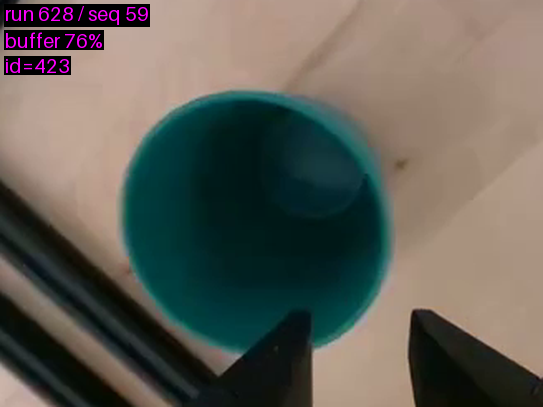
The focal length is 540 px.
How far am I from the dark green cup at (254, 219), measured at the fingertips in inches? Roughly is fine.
5
